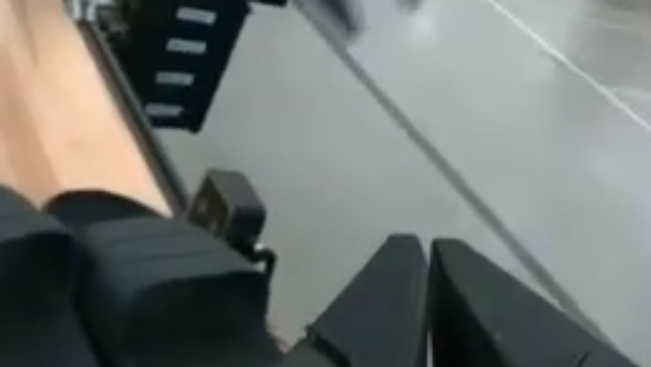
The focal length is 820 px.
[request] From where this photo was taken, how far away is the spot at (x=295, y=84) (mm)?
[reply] 2642 millimeters.
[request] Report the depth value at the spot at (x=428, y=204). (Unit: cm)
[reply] 233.2 centimeters.
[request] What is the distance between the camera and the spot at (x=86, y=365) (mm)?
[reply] 389 millimeters.
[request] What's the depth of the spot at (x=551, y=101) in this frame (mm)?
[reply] 3350 millimeters.
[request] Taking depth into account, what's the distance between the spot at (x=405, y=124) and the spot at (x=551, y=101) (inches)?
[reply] 37.5 inches.
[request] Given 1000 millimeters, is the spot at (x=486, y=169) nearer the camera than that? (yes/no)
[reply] No.
